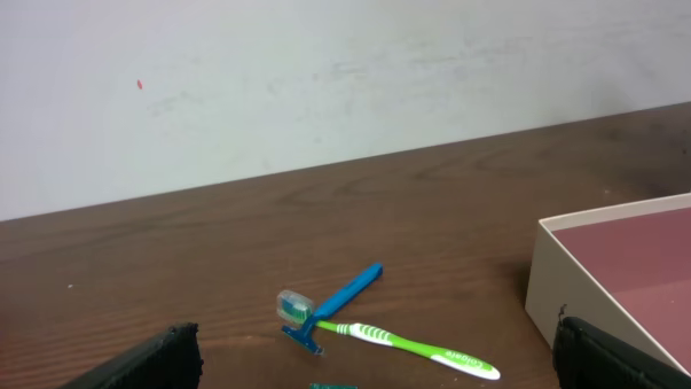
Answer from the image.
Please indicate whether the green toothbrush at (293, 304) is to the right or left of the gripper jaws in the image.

left

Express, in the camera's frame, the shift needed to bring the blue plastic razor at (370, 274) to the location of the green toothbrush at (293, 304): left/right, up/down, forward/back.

left by 6.6 centimeters, down by 1.8 centimeters and back by 4.2 centimeters

